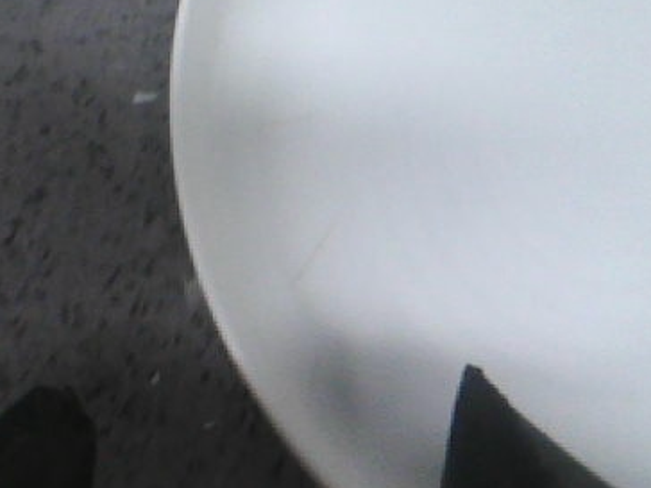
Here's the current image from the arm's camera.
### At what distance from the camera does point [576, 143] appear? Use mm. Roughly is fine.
189

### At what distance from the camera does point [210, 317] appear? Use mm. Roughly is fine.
167

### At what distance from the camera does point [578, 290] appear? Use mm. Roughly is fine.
182

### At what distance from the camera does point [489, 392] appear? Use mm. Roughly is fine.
119

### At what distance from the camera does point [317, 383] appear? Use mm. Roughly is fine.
163

